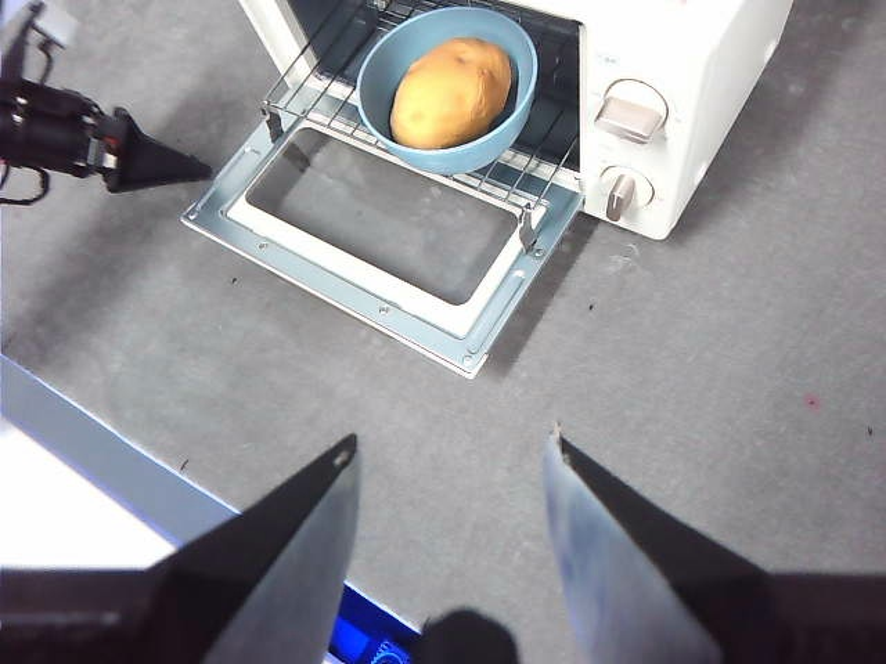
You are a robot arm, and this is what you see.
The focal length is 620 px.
Input: How far is the bowl at (439, 161) laterally from where the fingertips are in cm?
Output: left by 1
Input: Which way and how far, horizontally and vertically, to line the fingers up with the tan potato at (454, 93) in cm?
Output: right by 0, up by 7
Input: Where's the oven at (691, 96) relative to you, gripper frame, all three ways in cm?
Output: right by 12, up by 7, forward by 23
Input: How far ahead of the fingertips is the tan potato at (454, 93), measured along the gripper's pointing direction in cm? Number only.
Output: 32
Input: how far up or down should you move the gripper, in its own frame, to line up on the bowl at (439, 161) in cm?
Output: up by 3
Input: how far forward along the gripper's axis is the bowl at (439, 161) relative to the finger tips
(in cm) Number only.
Output: 30
